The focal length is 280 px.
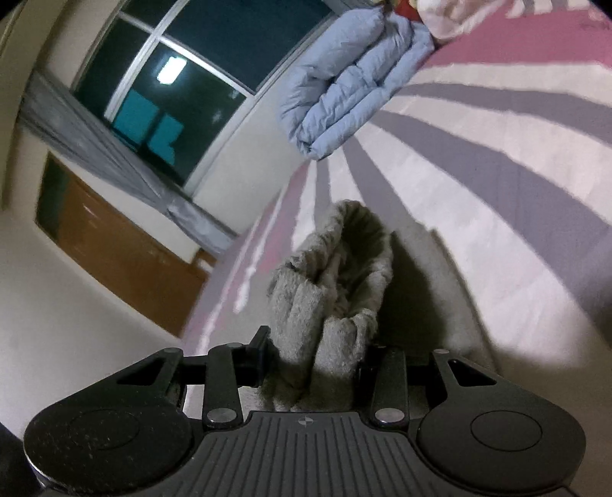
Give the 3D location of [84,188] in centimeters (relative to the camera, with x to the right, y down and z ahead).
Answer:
(-169.6, -59.5, 163.9)

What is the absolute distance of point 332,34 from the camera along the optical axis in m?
0.571

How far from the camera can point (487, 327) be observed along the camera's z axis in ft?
0.421

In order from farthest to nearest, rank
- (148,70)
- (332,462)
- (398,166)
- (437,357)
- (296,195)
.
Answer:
(148,70) → (296,195) → (398,166) → (437,357) → (332,462)

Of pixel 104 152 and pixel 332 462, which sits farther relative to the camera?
pixel 104 152

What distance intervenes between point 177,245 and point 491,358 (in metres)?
2.040

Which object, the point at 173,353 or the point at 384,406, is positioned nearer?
the point at 384,406

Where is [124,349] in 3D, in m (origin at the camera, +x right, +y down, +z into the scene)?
(-1.515, 0.698, 1.964)

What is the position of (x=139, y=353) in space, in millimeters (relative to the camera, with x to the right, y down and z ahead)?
(-1415, 743, 2038)

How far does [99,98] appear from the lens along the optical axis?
138.3 cm

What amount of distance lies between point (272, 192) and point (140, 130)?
105.8 cm

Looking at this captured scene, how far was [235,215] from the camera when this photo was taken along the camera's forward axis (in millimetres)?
1797

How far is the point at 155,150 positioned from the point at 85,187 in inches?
26.99

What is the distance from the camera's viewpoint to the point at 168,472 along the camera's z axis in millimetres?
37

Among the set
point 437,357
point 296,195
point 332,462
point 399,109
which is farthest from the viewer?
point 296,195

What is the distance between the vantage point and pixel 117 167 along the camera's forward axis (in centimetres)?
148.5

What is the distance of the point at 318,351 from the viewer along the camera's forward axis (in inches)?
4.05

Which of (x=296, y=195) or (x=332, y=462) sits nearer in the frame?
(x=332, y=462)

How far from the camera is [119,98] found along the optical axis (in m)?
1.398

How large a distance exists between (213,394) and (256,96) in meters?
1.744

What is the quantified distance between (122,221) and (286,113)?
1.684 m

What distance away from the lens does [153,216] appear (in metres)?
1.767

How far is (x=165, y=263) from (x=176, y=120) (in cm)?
103.5
